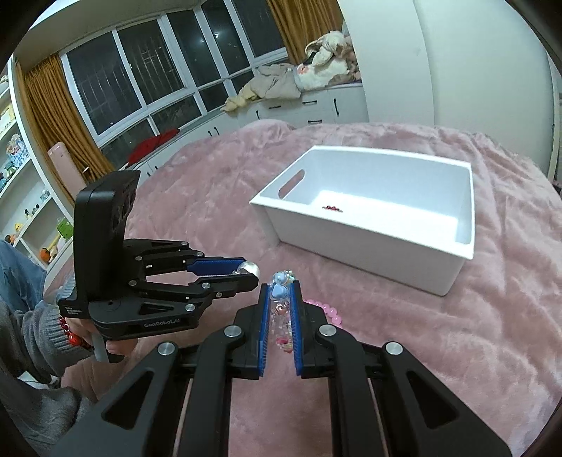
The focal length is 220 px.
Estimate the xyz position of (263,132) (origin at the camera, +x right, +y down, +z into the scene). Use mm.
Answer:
(-61, -369, 723)

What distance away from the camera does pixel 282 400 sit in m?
0.18

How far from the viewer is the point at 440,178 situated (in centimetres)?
25.2

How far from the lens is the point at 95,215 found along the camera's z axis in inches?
3.56

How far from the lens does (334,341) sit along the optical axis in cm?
6.7

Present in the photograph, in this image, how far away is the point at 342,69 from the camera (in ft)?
3.64

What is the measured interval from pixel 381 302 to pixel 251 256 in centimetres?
21.7

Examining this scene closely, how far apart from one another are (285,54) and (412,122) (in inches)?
65.97

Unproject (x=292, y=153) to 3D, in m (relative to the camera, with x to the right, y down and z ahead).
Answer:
(0.032, -0.225, 0.574)

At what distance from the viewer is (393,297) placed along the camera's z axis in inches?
8.97

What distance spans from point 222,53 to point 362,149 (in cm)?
301.5

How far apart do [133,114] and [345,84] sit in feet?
6.84

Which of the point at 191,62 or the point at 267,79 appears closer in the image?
the point at 267,79

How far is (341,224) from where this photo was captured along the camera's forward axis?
0.22 m

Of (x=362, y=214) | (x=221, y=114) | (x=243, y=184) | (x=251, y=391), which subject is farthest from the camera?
(x=221, y=114)

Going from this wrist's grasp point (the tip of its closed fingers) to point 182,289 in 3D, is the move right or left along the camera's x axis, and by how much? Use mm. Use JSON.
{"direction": "left", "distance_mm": 77}

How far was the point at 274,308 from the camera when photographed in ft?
0.36

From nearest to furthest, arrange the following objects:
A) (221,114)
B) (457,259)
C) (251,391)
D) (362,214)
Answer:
(457,259), (251,391), (362,214), (221,114)

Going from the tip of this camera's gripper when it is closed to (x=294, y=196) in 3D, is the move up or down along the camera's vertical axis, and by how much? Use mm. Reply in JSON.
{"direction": "up", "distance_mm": 104}

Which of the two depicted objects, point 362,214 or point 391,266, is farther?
point 362,214

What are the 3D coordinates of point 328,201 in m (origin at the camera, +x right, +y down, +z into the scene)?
(0.094, -0.062, 0.413)

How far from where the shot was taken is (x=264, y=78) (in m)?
1.55

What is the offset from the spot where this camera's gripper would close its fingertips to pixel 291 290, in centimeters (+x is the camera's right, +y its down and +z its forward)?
(0.5, -0.7, -1.7)

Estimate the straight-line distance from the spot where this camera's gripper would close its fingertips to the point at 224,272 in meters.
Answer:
0.10

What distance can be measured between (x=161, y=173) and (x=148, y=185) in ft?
0.33

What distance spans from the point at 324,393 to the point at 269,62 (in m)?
2.69

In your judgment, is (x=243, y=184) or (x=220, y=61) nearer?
(x=243, y=184)
